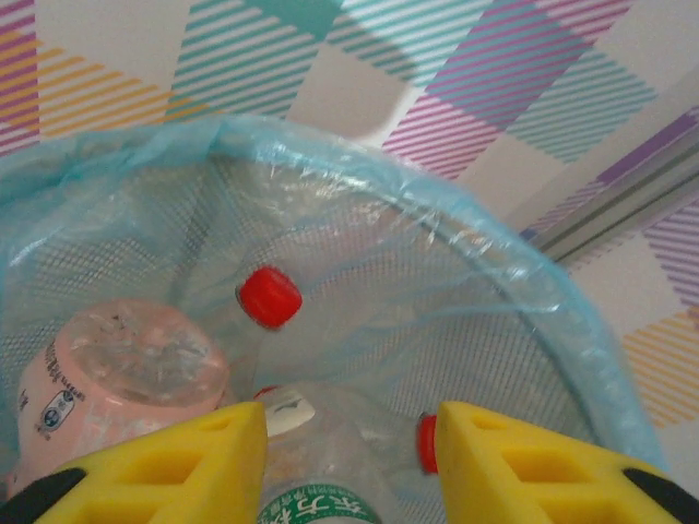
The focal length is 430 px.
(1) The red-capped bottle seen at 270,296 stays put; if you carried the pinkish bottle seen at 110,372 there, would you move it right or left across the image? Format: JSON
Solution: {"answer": "right"}
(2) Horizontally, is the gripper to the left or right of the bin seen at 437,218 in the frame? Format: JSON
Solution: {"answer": "left"}
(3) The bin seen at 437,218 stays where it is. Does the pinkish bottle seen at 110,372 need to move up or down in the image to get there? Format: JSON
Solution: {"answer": "up"}
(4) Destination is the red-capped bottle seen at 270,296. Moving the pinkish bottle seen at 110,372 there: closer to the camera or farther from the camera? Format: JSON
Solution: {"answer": "farther"}
